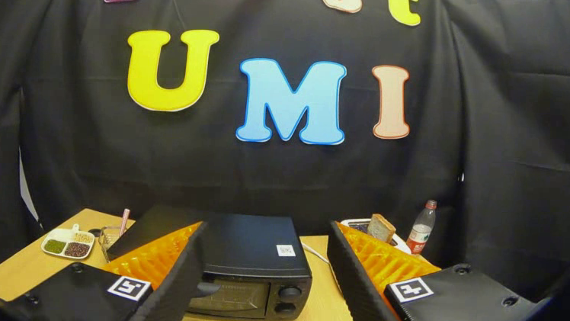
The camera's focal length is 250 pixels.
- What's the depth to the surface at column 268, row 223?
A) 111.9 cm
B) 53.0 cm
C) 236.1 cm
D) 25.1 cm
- B
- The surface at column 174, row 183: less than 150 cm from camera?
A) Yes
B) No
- A
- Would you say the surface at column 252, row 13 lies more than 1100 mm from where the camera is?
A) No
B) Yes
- A
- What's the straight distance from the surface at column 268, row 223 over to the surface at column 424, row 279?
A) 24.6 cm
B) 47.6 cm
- B
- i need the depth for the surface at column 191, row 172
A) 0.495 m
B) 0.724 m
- B
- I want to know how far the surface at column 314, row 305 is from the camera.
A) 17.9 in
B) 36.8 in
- A
